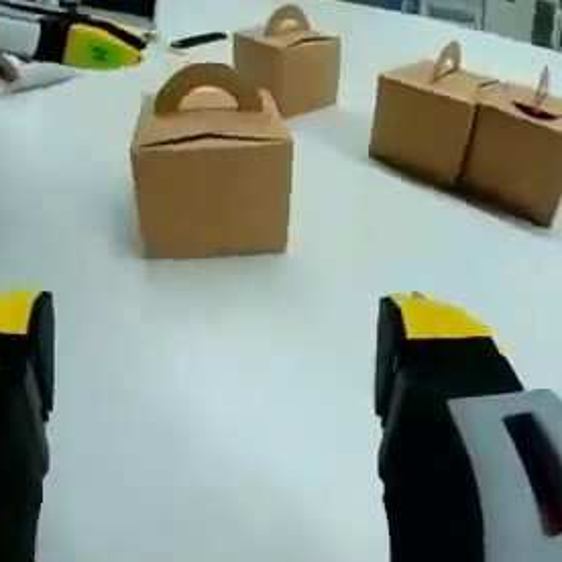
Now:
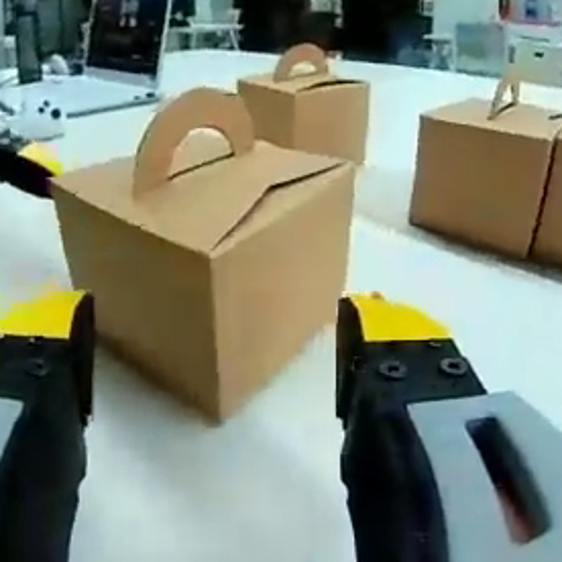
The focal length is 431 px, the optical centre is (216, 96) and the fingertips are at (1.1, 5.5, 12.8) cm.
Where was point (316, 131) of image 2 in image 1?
[298, 79]
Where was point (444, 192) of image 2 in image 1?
[394, 134]
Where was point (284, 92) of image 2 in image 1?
[273, 47]
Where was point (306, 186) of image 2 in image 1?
[289, 133]
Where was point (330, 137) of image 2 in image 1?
[309, 83]
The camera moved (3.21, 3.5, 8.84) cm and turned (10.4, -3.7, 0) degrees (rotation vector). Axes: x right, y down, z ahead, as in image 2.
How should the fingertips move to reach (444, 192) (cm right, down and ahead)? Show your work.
Same point in image 1: (394, 134)
Lens distortion: too large to triangulate
Depth by eye ≈ 25.7 cm
Right of the camera ≈ 15.5 cm
Down from the camera ≈ 6.5 cm
Offset = (right, down, depth) − fingertips = (15.5, 6.5, 25.7) − (1.1, 5.5, 12.8) = (14.4, 1.0, 12.9) cm
Between the fingers? no
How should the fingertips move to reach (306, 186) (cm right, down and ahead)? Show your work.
Same point in image 1: (289, 133)
Lens distortion: small
Corrected for the turn = (289, 133) rotated by (-10.4, 3.7, 0) degrees = (321, 215)
Disparity in y = 215 − 186 = 29 px
Pixels from centre = 215 − 96 = 119 px
Depth = (focal length × move down − pixels from centre × move ahead) ÷ disparity = (431 × 3.5 − 119 × 8.84) ÷ 29 = (1508.5 − 1051.96) ÷ 29 = 456.54 ÷ 29 = 15.7 cm
Right of the camera = (x − centre x) × depth ÷ focal length = (306 − 216) × 15.7 ÷ 431 = 3.3 cm
Down from the camera = (y − centre y) × depth ÷ focal length = (186 − 96) × 15.7 ÷ 431 = 3.3 cm
Offset = (right, down, depth) − fingertips = (3.3, 3.3, 15.7) − (1.1, 5.5, 12.8) = (2.2, -2.2, 2.9) cm
Between the fingers? no
